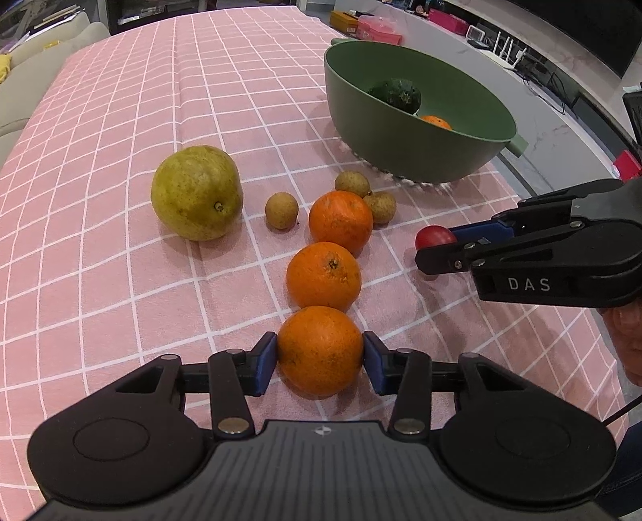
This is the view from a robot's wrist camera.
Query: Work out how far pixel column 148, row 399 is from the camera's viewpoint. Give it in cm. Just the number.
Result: 6.3
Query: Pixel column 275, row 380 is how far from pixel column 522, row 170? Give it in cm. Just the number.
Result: 139.0
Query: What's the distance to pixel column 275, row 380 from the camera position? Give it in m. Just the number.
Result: 0.161
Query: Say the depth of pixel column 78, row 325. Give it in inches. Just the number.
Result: 6.0
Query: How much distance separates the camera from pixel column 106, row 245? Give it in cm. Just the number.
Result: 18.5
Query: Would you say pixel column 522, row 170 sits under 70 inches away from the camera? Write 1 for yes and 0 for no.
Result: 1
